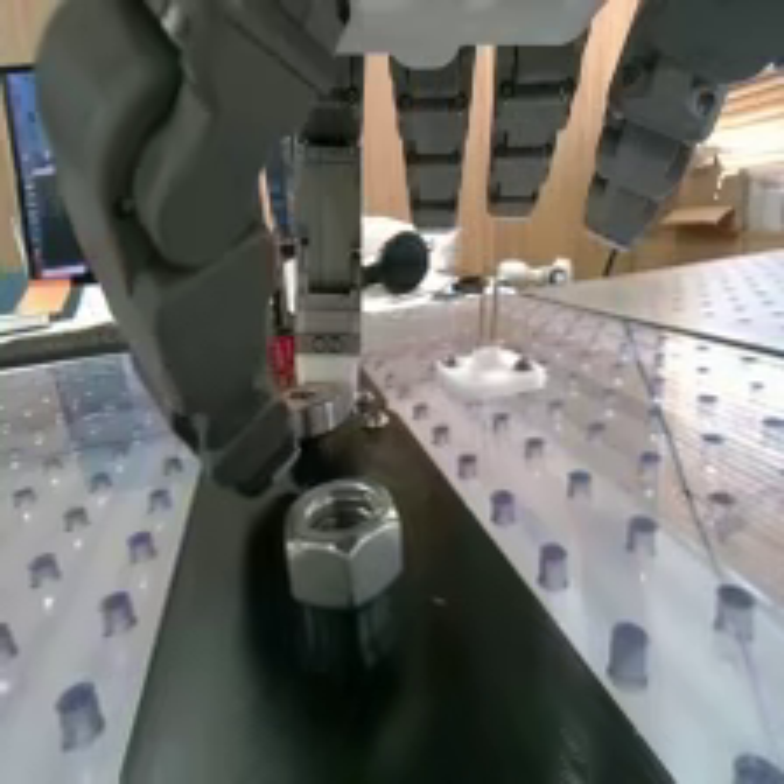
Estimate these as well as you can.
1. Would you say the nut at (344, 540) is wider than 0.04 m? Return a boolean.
false
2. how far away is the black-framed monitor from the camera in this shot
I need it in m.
0.936 m
